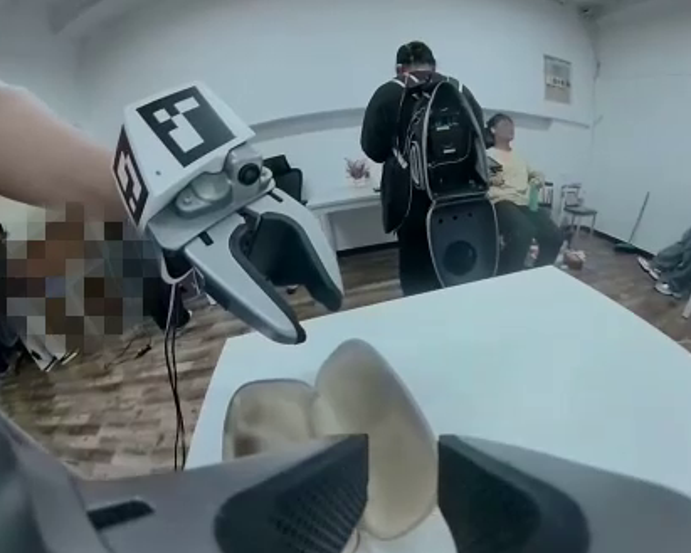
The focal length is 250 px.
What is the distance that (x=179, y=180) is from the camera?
0.451 feet

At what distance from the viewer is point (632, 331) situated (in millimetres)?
210

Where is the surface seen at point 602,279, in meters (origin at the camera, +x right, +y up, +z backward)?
(2.153, 0.042, -1.492)

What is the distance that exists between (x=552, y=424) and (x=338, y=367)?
0.687ft

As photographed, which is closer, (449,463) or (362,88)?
(449,463)

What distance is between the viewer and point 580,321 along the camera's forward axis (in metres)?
0.261

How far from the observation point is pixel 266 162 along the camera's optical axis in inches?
90.12

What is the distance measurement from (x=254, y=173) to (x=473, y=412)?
27.6 centimetres

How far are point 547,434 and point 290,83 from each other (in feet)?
8.926

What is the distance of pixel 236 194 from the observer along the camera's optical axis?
0.580 ft

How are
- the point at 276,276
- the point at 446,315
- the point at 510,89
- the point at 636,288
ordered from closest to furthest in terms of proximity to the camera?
the point at 276,276 < the point at 446,315 < the point at 636,288 < the point at 510,89

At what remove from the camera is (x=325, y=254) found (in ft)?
0.650

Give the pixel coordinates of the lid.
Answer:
(380, 429)

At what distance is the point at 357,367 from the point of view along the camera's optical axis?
20.0cm

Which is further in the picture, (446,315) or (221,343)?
(221,343)

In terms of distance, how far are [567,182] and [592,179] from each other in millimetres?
405

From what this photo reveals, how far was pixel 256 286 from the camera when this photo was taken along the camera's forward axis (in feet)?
0.529

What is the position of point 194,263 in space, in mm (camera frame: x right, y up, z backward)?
(-94, 10, -153)
